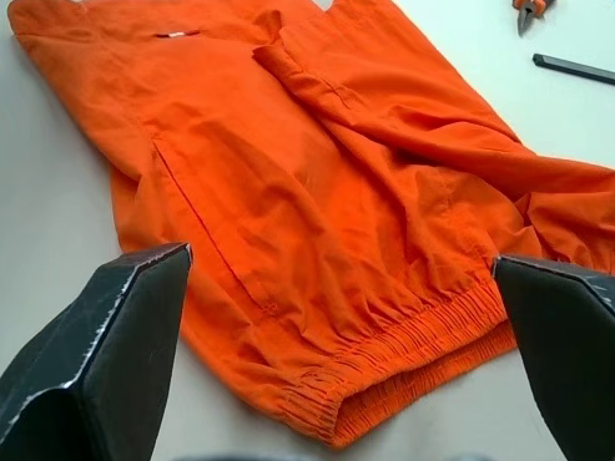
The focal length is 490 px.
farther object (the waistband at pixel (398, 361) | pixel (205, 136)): pixel (205, 136)
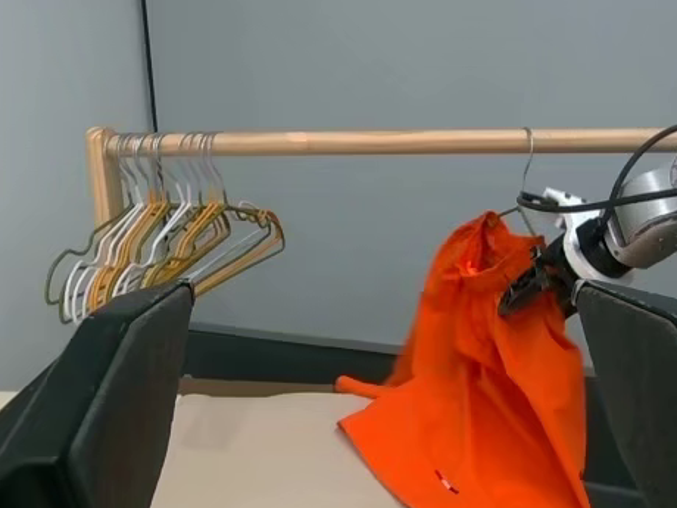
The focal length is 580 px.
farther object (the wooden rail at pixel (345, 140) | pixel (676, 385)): wooden rail at pixel (345, 140)
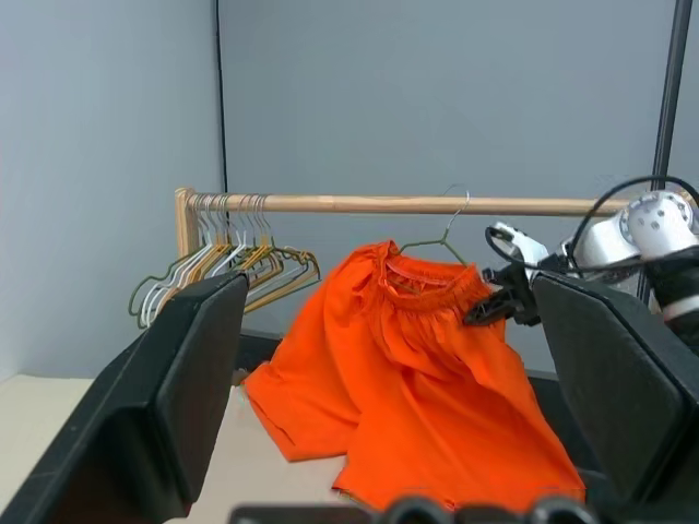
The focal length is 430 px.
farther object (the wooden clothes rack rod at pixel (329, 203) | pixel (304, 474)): wooden clothes rack rod at pixel (329, 203)
